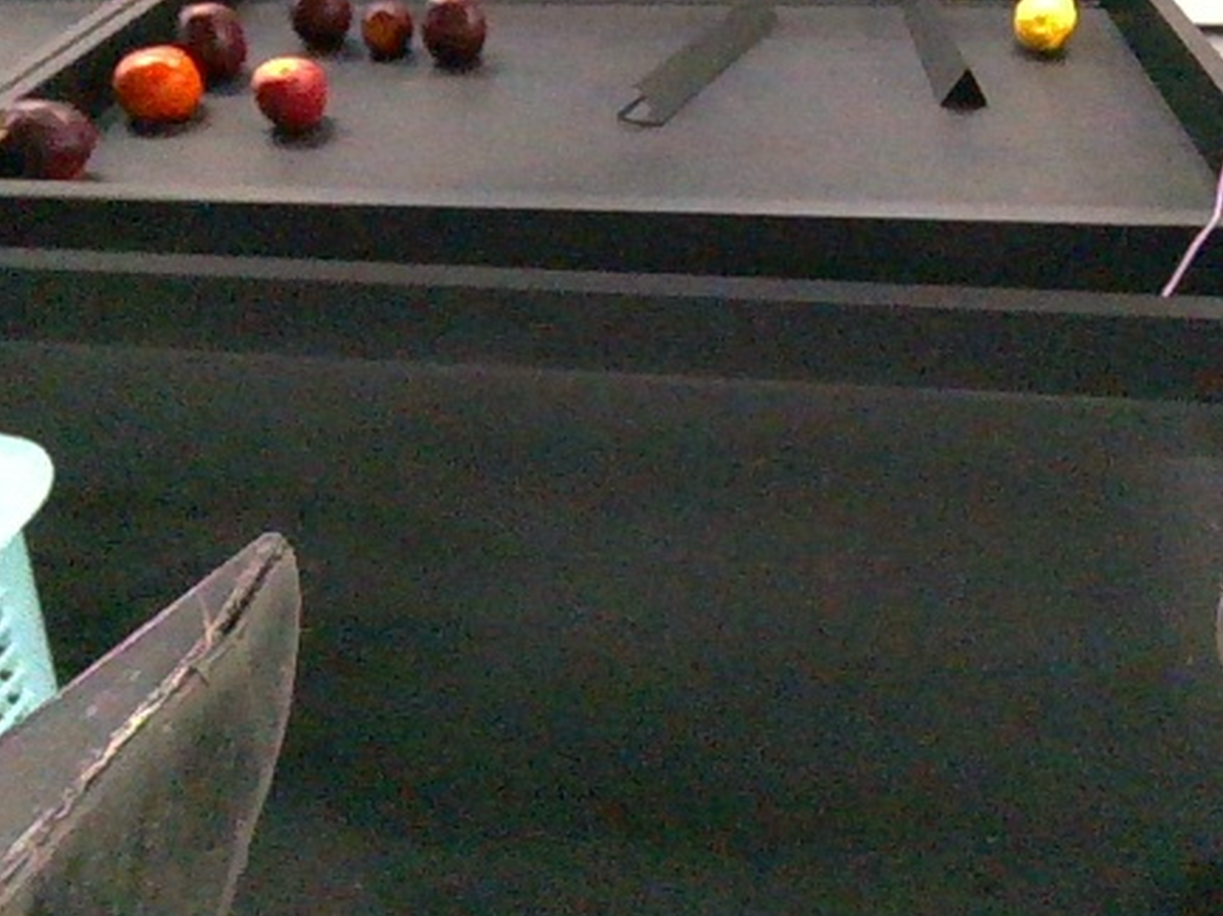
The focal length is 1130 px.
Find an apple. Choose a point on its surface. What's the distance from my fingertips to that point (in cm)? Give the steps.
Where the fingertips would meet: at (753, 584), depth ≈ 10.0 cm
Apple: at (286, 85), depth ≈ 112.8 cm
Ahead = object depth - fingertip depth = 112.8 - 10.0 = 102.8 cm
Right of the fingertips ≈ -39.0 cm
Down from the fingertips ≈ -27.1 cm
Total distance = √(ahead² + right² + down²) = √(102.8² + (-39.0)² + (-27.1)²) = 113.2 cm
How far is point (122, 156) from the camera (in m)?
1.10
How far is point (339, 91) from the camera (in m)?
1.23
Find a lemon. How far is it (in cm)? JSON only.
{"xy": [1049, 9], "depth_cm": 125.0}
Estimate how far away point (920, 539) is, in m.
0.66
